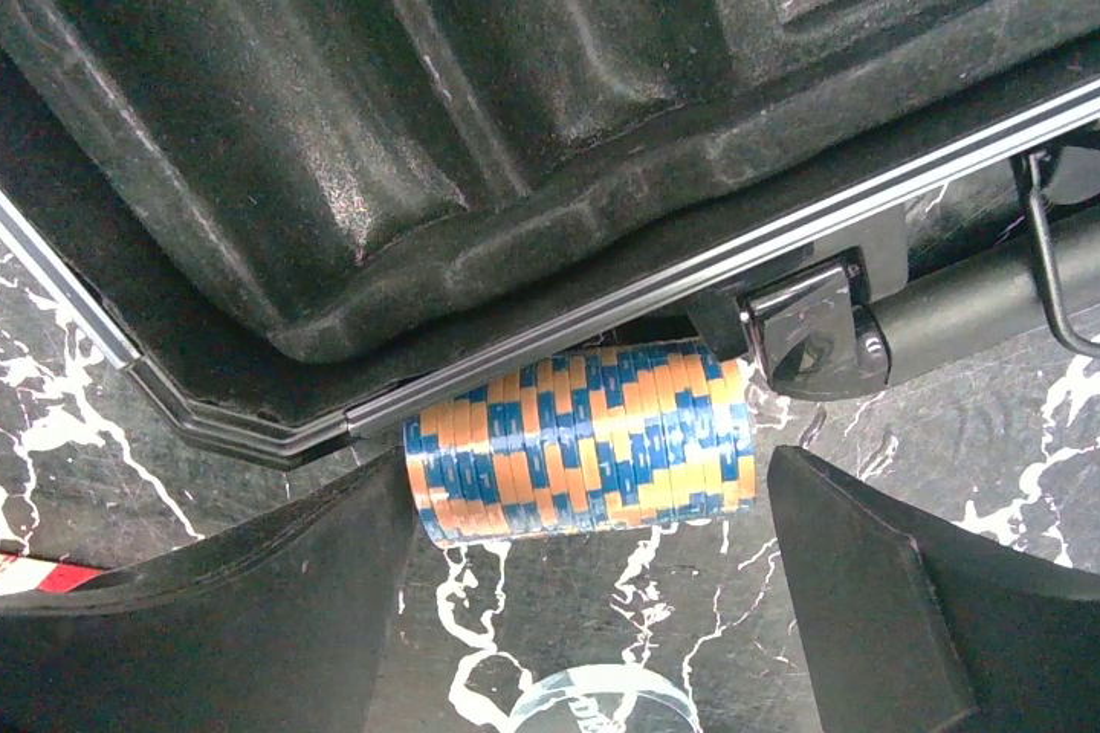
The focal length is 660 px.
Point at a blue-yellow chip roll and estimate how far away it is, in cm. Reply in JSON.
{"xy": [595, 443], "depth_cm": 12.6}
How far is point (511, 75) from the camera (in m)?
0.114
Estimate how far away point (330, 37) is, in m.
0.115
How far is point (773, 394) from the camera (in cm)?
16.7
